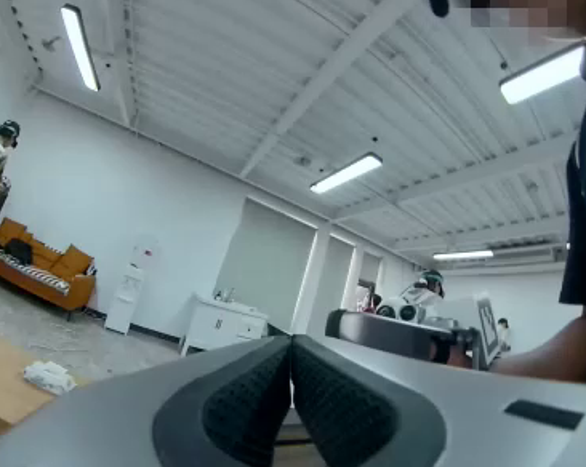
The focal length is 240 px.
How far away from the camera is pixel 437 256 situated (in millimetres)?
4335

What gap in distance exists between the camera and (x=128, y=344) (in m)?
2.334

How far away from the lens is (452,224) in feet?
11.995

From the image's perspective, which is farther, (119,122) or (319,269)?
(319,269)

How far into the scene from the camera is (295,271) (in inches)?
168.08

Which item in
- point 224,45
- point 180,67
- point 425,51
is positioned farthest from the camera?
point 180,67

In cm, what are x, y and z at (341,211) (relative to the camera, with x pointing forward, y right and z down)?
(425.5, 88.0, -38.9)

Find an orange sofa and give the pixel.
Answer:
(40, 274)

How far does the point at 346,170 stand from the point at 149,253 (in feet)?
8.821

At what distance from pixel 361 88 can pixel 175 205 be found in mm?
2941

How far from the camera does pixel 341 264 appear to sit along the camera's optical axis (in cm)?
478.2

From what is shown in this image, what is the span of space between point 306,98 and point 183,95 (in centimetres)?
156.7

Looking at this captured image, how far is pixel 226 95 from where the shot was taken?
2.310m

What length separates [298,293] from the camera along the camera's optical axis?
4255 millimetres

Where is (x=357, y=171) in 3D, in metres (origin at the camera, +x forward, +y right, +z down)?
(2.458, 0.692, -0.656)

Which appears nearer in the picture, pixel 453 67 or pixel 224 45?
pixel 453 67

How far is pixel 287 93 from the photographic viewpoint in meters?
2.119

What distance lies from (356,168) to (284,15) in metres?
1.572
